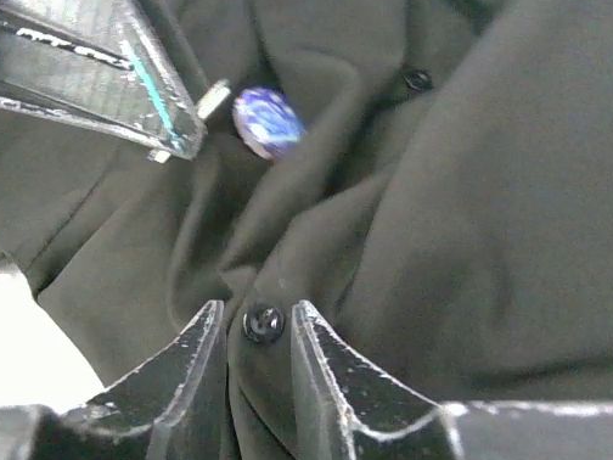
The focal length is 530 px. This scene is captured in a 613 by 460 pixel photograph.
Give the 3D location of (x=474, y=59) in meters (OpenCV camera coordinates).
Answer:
(0.061, -0.063, 0.201)

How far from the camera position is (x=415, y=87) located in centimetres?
23.7

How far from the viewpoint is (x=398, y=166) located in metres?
0.190

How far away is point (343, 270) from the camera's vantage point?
7.50 inches

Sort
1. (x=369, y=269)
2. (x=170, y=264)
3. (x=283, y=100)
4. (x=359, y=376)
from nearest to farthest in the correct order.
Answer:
(x=359, y=376), (x=369, y=269), (x=170, y=264), (x=283, y=100)

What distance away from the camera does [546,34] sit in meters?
0.196

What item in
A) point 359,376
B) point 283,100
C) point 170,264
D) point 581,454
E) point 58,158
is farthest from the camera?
point 58,158

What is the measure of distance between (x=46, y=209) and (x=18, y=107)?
12.2 centimetres

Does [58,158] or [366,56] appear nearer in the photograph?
[366,56]

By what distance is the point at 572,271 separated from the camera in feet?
0.573

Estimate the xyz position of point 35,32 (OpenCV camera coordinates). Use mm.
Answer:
(-83, -61, 156)

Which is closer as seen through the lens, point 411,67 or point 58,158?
point 411,67

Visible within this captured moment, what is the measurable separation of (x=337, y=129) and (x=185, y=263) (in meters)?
0.087

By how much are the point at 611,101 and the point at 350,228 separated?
0.097 metres

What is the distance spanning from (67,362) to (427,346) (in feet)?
0.544

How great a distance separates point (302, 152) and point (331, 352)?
13.2 cm

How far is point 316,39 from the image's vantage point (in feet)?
0.820

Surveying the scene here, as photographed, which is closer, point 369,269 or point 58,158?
point 369,269

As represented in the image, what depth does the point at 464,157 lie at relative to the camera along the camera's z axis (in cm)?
18.4

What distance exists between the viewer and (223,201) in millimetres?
237

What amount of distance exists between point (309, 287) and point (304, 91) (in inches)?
4.06

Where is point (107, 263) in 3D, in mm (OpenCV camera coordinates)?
(-91, 15, 235)

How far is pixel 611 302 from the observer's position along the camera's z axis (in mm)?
170
